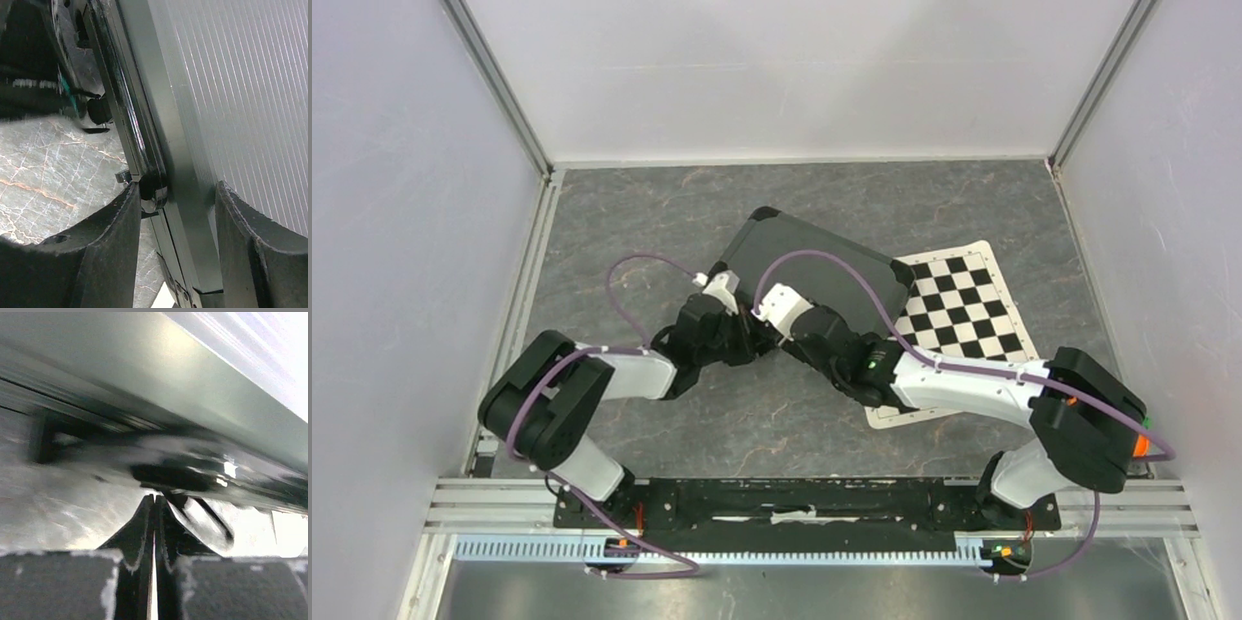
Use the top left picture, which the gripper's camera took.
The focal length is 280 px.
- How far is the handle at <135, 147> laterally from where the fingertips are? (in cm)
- 2.2 cm left
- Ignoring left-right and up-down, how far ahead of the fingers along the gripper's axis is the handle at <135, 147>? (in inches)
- 0.5 in
